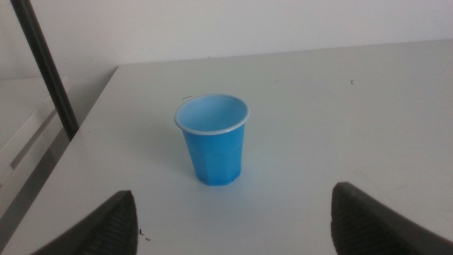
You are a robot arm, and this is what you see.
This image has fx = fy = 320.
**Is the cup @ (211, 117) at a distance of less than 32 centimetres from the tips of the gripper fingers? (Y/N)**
Y

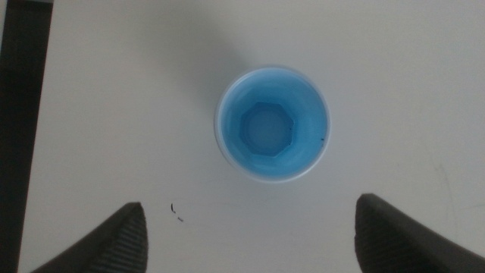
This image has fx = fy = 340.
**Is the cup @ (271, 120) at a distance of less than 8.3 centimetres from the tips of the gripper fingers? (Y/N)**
N

